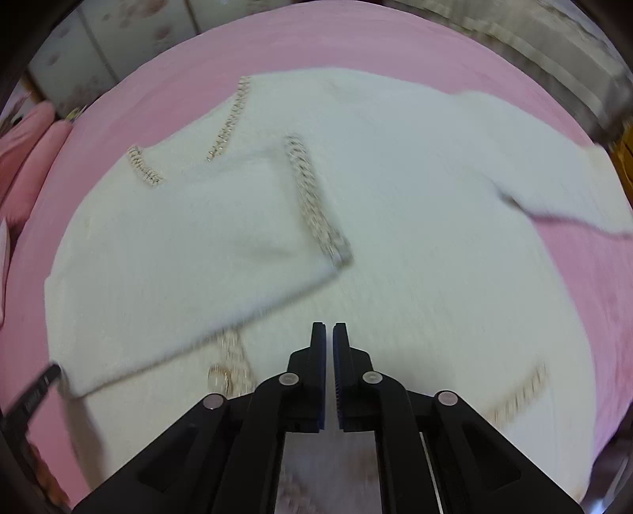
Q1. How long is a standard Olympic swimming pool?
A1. 50 metres

Q2. The button located at (220, 379) closer than 49 mm to the lens? Answer yes or no.
A2. no

Q3. I'm trying to figure out if the spot at pixel (413, 398) or the spot at pixel (412, 261) is closer to the camera. Which?
A3. the spot at pixel (413, 398)

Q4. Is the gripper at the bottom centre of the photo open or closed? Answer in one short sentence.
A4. The gripper is nearly closed, with only a narrow gap between its fingers.

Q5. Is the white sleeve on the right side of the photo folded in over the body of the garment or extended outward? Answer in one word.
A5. Extended

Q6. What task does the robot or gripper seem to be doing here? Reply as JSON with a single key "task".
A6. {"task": "folding a white cardigan"}

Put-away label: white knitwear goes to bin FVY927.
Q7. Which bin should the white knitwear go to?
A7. Bin FVY927

